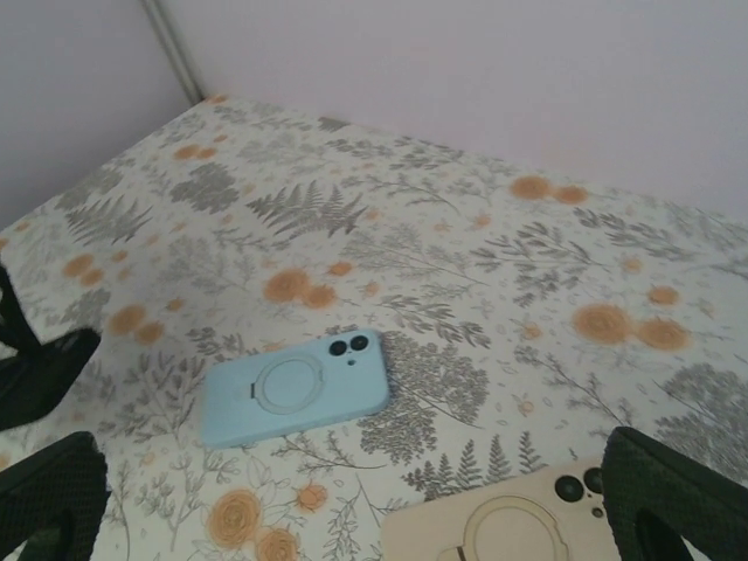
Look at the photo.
how far is the hand from the beige case located at (504, 520) at the finger tips
(Unit: mm) Number only. -> 243
What's the sideways correction so the jaws line up with the blue case located at (291, 390) in mm? -> left by 52
For this image, determine the depth of the blue case located at (291, 390). (Unit: mm) Number only. -> 393
